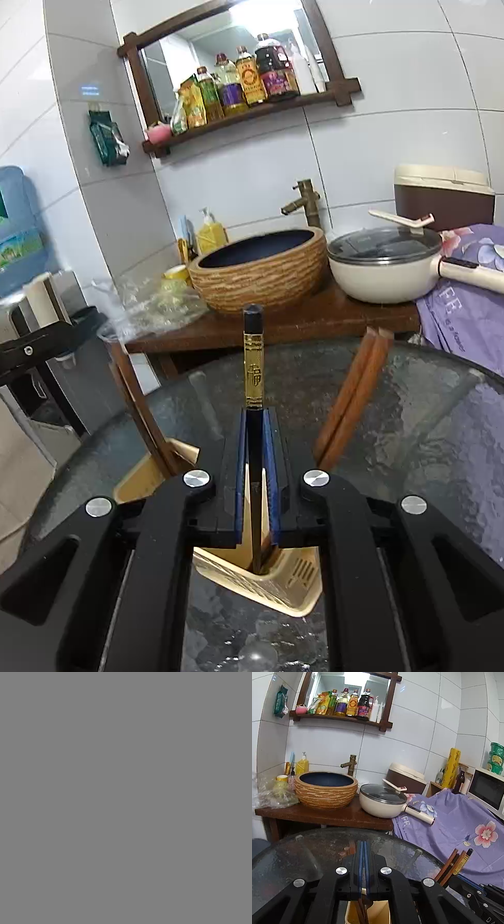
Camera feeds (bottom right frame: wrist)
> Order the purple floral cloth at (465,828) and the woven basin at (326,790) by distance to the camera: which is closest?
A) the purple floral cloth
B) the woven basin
B
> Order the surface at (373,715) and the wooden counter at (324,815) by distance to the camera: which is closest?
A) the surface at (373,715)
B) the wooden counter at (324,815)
B
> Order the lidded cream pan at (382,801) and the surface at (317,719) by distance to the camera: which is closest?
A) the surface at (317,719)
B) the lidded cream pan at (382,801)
B
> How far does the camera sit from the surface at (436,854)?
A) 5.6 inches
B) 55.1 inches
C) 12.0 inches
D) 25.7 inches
D
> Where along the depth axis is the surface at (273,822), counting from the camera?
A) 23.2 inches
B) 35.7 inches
A
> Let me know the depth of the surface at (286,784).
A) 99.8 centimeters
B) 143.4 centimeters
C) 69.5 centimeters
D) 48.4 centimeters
C
